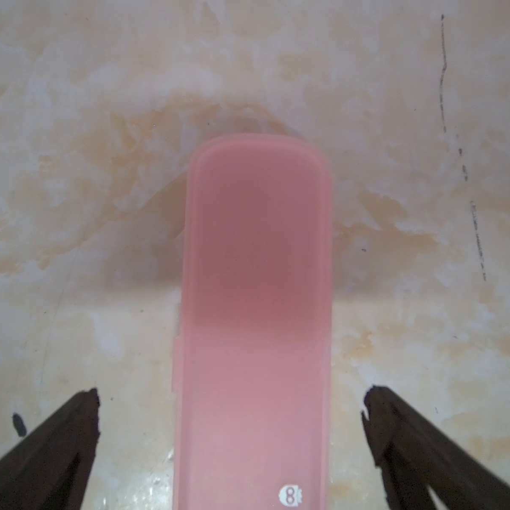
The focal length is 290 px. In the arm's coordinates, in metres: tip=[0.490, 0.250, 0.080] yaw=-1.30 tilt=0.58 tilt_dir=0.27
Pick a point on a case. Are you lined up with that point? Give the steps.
Case: at (255, 287)
Going straight down, the gripper lands at: (238, 371)
Gap right in the picture ≈ 0.008 m
Gap up in the picture ≈ 0.040 m
Picture right, in the arm's axes = (cos(yaw), sin(yaw)) = (cos(-1.30), sin(-1.30)) = (0.267, -0.964)
Picture up, in the arm's axes = (-sin(yaw), cos(yaw)) = (0.964, 0.267)
Move = gap right × picture right + gap up × picture up = 0.008 × (0.267, -0.964) + 0.040 × (0.964, 0.267) = (0.041, 0.003) m
Target = tip + move = (0.490, 0.250) + (0.041, 0.003) = (0.531, 0.253) m
Length of the move = √(0.041² + 0.003²) = 0.041 m
Lined up (within 0.02 m)? 0.041 ≥ 0.02, so no
